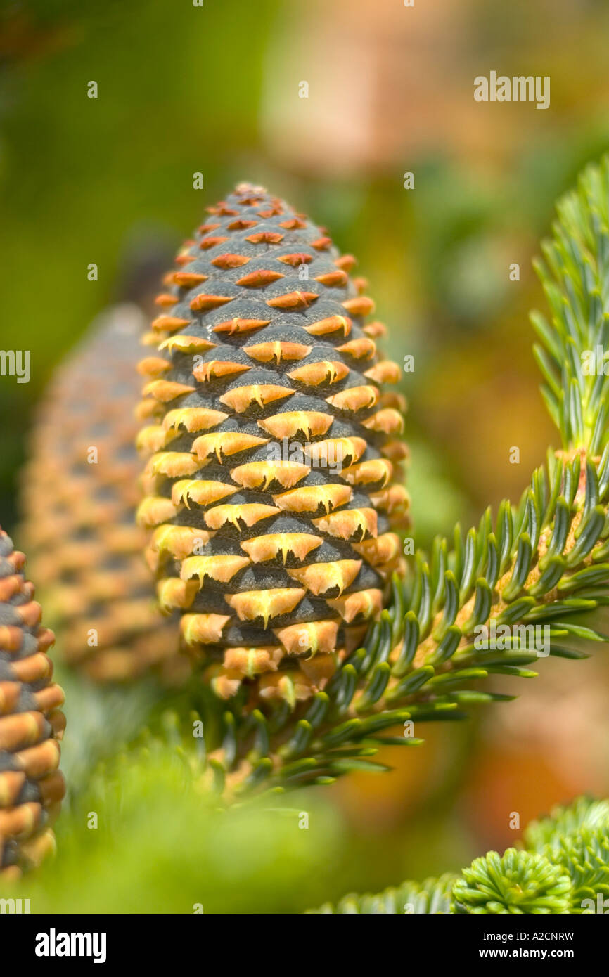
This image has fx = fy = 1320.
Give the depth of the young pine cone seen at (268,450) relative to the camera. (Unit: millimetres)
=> 210
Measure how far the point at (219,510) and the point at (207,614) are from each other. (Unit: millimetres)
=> 19
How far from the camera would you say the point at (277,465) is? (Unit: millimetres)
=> 208
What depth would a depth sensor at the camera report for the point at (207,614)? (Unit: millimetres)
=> 216
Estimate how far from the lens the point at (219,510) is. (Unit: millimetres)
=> 209
